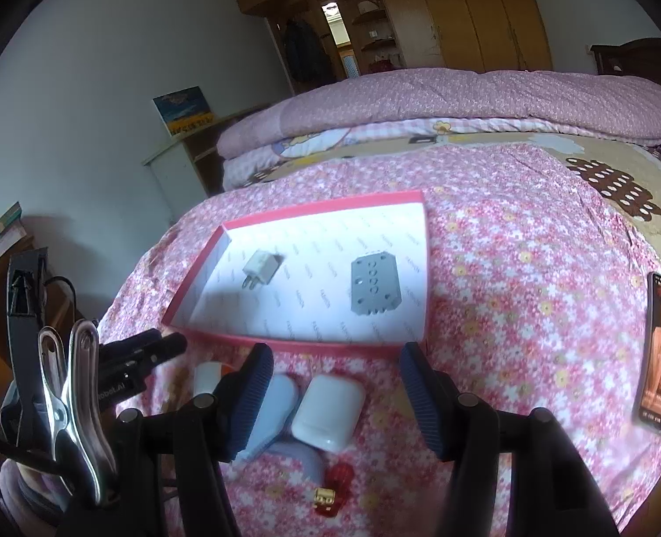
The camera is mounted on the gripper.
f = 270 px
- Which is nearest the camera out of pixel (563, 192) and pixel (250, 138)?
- pixel (563, 192)
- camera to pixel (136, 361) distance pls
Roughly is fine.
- 0.14 m
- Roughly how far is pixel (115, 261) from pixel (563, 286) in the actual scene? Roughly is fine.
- 1.69 m
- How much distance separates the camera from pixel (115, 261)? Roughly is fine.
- 1.14 m
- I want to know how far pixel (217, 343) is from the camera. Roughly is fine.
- 0.26 m
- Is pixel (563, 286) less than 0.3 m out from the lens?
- yes
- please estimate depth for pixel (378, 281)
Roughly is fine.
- 0.23 m
